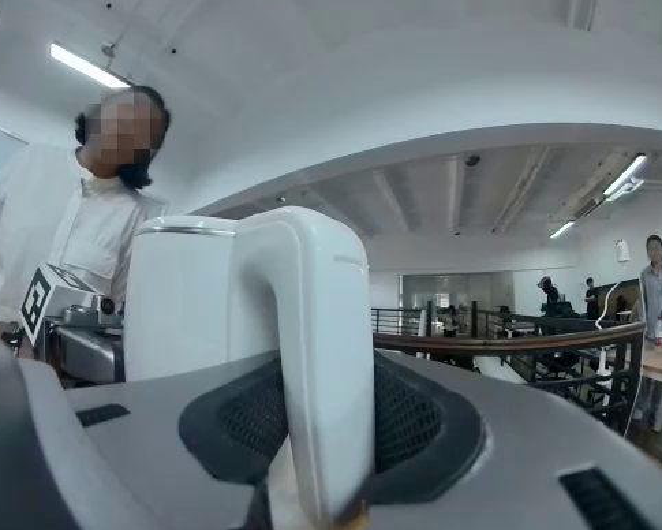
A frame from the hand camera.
Prompt: Is the surface at (433,226) nearer than 4 metres to the camera or not? Format: JSON
Response: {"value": false}

Prompt: What's the spatial distance between the surface at (432,269) and the surface at (386,245), in m? Format: JSON
Response: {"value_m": 1.60}

Prompt: What's the distance to the surface at (447,265) from the camera position, in m? Format: JSON
Response: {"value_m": 5.58}

Prompt: The surface at (429,187) closer than the surface at (415,317)? Format: JSON
Response: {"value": true}

Prompt: Is the surface at (386,245) more than 4.1 metres from where the picture was taken? Format: JSON
Response: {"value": true}

